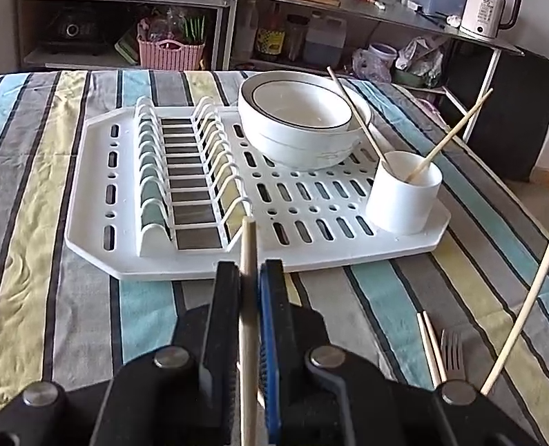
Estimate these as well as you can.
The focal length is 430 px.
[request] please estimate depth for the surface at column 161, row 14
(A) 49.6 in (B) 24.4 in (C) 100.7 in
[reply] A
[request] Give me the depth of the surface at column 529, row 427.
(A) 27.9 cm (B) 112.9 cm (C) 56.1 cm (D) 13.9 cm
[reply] A
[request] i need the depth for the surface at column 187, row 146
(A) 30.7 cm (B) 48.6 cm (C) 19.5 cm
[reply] B
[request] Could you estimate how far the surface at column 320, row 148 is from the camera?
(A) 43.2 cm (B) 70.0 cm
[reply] A
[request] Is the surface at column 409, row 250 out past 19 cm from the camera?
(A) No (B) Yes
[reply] B
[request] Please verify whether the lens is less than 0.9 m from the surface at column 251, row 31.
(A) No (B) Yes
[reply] A
